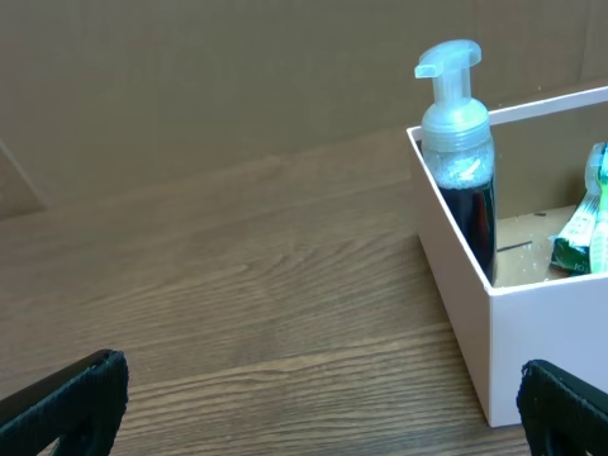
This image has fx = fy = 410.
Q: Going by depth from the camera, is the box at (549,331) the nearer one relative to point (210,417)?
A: yes
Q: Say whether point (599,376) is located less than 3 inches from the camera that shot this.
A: no
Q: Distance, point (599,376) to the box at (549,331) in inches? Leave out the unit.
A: 2
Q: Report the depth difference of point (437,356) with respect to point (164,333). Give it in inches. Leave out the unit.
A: -3
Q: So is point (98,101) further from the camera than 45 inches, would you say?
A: no
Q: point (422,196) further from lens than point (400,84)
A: no
